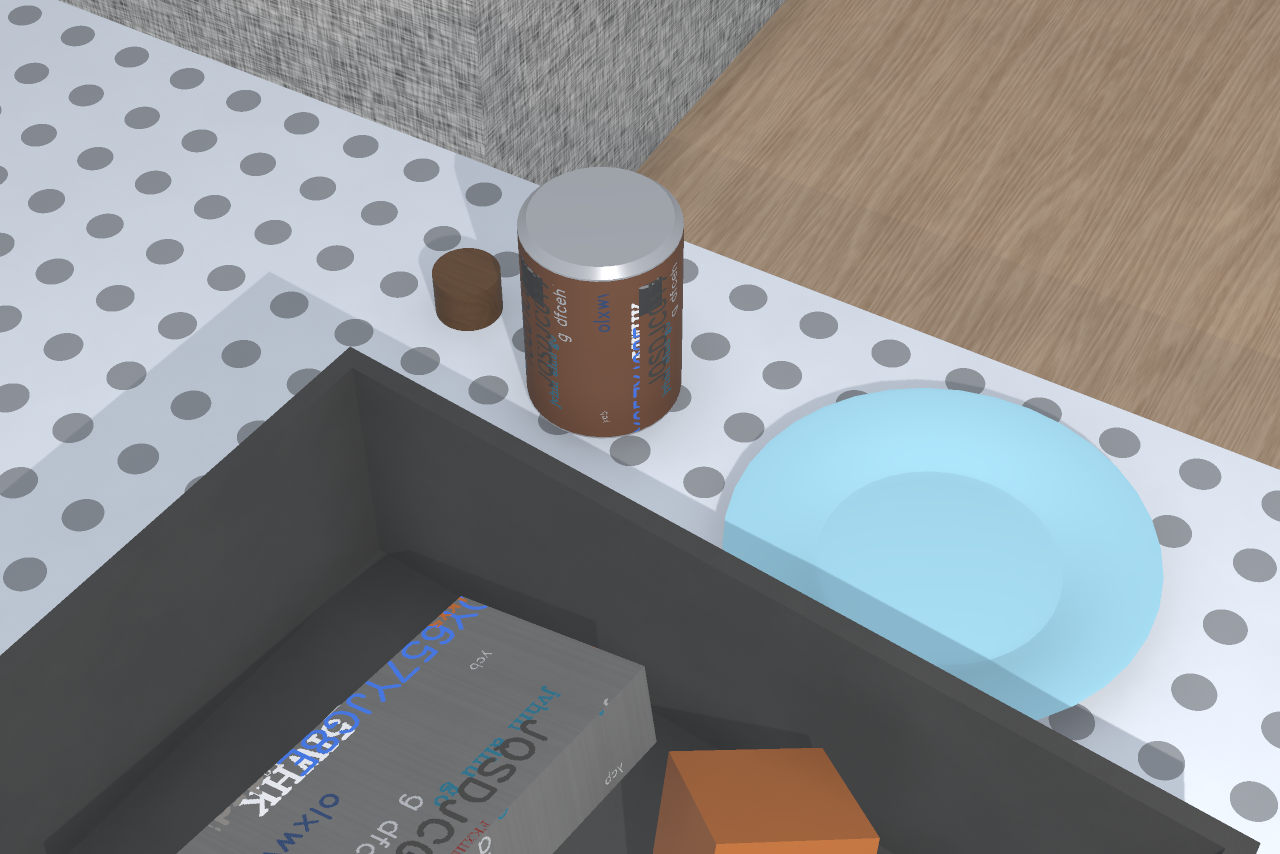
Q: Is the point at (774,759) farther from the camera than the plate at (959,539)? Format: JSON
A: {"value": false}
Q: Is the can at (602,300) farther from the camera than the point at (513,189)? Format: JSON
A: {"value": false}
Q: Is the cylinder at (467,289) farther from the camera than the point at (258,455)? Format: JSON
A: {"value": true}
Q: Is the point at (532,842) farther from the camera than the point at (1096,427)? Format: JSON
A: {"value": false}
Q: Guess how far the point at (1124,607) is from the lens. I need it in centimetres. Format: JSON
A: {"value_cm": 89.0}
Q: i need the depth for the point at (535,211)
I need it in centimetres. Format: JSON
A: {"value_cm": 91.8}
